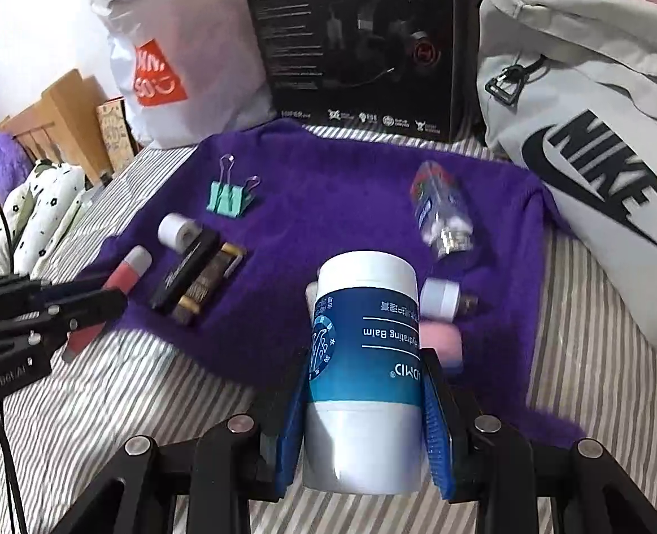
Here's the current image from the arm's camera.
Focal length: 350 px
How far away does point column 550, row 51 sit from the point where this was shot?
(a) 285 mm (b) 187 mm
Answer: b
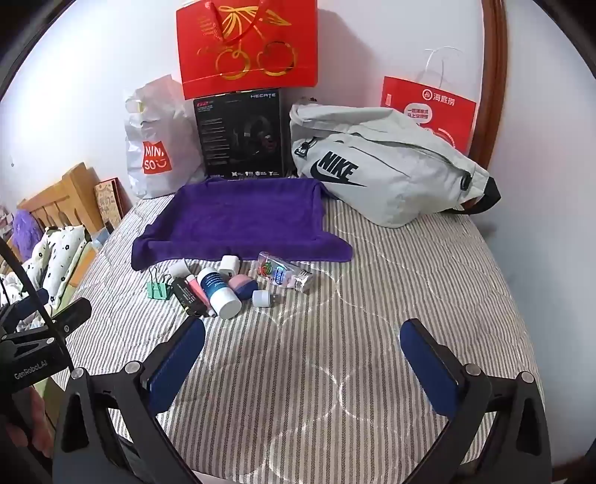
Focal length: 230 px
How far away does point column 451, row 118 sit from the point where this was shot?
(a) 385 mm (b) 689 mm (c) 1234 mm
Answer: a
